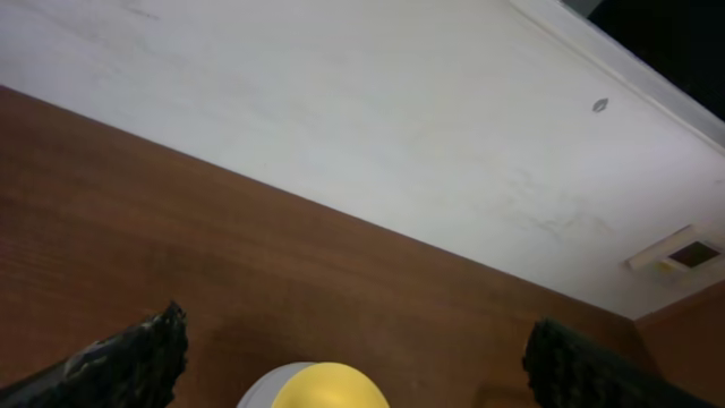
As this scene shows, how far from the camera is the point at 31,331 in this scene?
0.311m

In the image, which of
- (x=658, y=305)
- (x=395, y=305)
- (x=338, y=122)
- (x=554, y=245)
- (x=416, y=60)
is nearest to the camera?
(x=416, y=60)

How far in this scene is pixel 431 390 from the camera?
469 mm

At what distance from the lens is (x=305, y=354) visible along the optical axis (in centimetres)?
41.8

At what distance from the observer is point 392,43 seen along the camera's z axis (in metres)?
0.413

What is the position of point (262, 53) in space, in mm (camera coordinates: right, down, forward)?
(-116, -173, 421)

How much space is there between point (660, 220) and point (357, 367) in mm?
574

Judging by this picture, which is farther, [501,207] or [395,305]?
[501,207]

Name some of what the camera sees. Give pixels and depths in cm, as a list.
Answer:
- white wall [397,136]: 50.1 cm
- scoop [329,388]: 34.2 cm

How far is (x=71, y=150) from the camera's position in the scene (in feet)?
1.428

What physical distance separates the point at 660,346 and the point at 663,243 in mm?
298

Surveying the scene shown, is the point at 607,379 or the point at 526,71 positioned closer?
the point at 607,379

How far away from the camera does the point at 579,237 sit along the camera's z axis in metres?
0.652

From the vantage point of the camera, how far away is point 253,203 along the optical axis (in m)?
0.521

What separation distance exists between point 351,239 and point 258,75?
0.271 m

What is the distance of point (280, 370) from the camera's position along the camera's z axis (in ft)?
1.179

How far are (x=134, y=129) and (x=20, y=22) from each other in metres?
0.149

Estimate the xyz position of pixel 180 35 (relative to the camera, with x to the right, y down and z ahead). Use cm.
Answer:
(-20.3, -18.8, 40.6)
